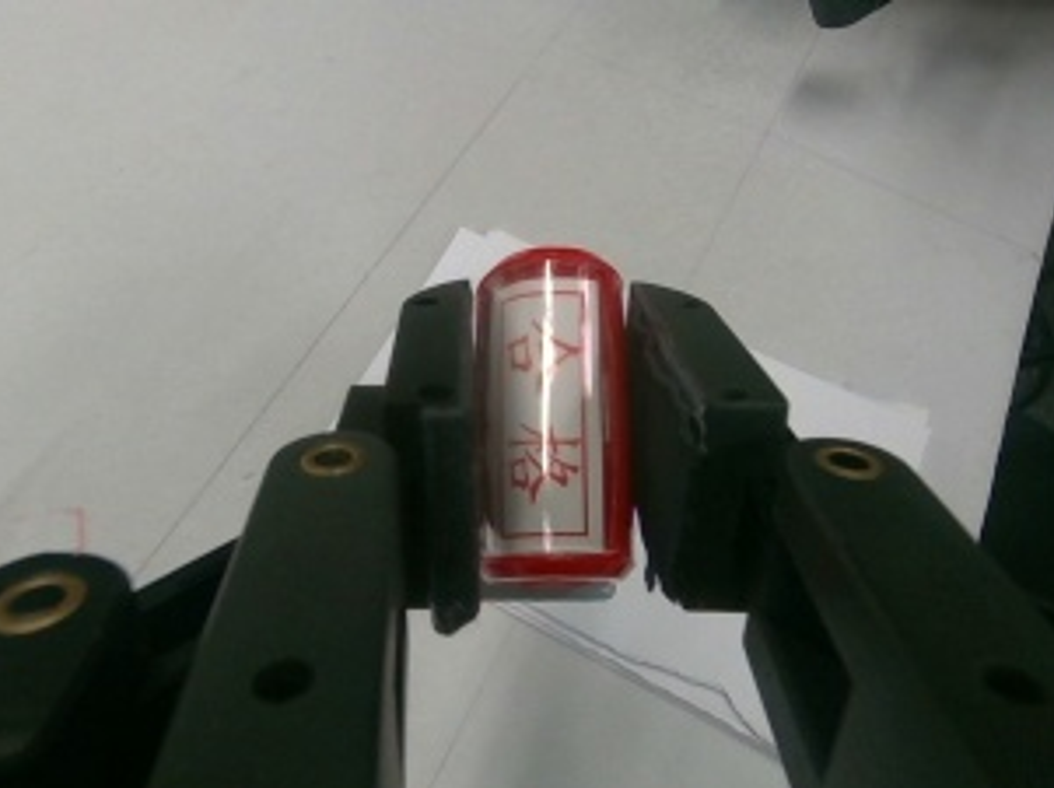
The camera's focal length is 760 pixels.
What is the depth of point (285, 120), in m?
0.271
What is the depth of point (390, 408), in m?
0.086
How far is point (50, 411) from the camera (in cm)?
21.6
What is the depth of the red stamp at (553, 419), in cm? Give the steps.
Actual size ≈ 4.7 cm
Edge pixels: (550, 246), (556, 582)
Size in pixels = sqrt((556 - 550)^2 + (582 - 246)^2) = 336 px
Distance = focal length * actual size / size in pixels = 760 * 4.7 / 336 = 10.6 cm
